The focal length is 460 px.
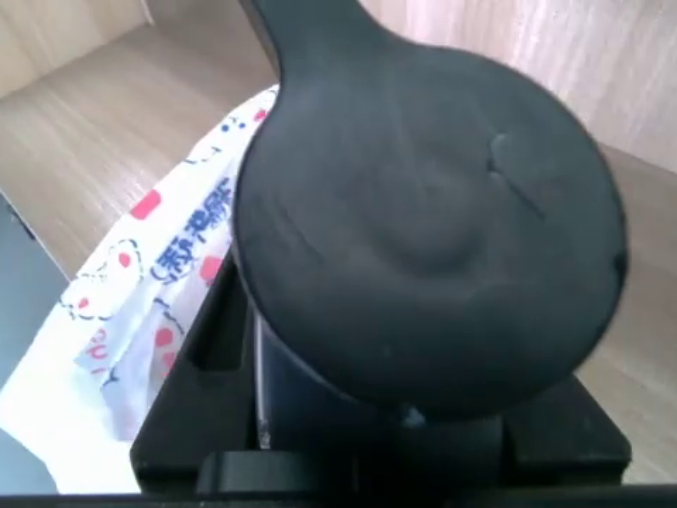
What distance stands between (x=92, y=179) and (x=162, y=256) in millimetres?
237

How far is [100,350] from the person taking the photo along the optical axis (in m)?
0.35

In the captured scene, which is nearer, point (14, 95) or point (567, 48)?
point (567, 48)

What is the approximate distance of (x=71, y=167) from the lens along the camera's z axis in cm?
53.7

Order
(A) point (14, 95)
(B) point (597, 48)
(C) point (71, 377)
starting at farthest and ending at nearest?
(A) point (14, 95)
(B) point (597, 48)
(C) point (71, 377)

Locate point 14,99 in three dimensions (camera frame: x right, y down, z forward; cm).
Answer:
(-47.4, -22.7, 63.8)

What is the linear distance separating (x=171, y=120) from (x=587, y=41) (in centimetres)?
46.8

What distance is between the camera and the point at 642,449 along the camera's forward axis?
32.3 cm

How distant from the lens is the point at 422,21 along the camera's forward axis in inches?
22.46

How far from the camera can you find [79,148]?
55.6 centimetres

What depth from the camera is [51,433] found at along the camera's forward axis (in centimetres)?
28.4

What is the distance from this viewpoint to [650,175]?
1.577 feet

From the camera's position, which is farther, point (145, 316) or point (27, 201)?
point (27, 201)

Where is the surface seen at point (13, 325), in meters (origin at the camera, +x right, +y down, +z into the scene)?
(-0.933, 0.205, 1.251)

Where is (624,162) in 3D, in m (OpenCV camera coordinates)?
(0.291, -0.093, 0.492)

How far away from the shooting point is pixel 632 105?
18.41 inches

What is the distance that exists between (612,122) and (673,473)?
33.4cm

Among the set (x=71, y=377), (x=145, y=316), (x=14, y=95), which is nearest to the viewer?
(x=71, y=377)

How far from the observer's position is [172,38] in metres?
0.71

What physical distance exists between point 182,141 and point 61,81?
0.906 feet

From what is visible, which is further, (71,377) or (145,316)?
(145,316)

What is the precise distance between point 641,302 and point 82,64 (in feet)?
2.55

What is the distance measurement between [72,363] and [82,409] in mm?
38
